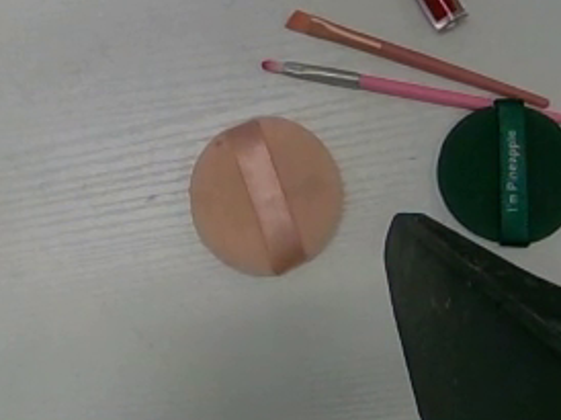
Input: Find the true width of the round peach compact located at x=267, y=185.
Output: 5.8cm
